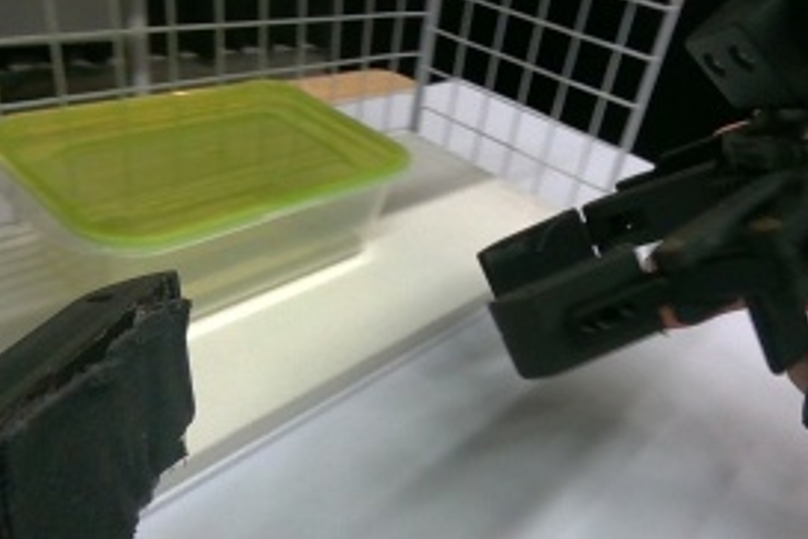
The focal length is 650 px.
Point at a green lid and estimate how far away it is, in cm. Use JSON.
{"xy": [158, 170], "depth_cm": 27.5}
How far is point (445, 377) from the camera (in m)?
0.28
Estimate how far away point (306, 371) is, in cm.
24.2
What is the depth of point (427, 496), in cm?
22.3
